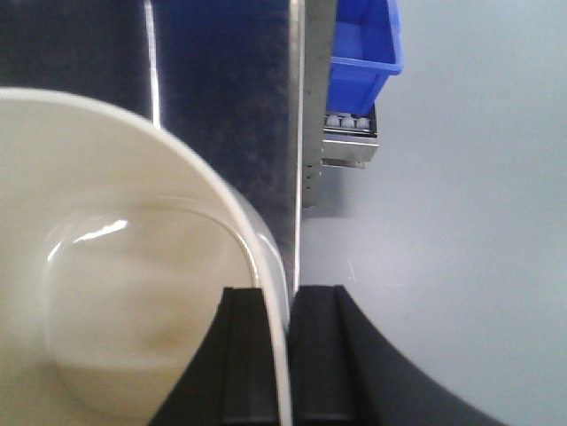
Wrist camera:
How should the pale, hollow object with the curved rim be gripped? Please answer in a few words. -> Gently, by its rim.
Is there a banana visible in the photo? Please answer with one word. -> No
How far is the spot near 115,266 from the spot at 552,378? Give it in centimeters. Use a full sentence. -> Going straight from the spot near 115,266 to the spot at 552,378 covers 117.7 cm.
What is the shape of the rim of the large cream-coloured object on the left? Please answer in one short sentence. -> The rim is curved and rounded.
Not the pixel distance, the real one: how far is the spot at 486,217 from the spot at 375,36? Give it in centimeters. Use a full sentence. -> The segment joining the spot at 486,217 and the spot at 375,36 has a length of 58.3 cm.
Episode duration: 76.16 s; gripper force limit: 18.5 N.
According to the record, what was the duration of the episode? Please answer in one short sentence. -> The episode lasted 76.16 s.
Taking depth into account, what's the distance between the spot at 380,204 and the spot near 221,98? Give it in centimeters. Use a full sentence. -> The real-world distance between the spot at 380,204 and the spot near 221,98 is approximately 96.5 cm.
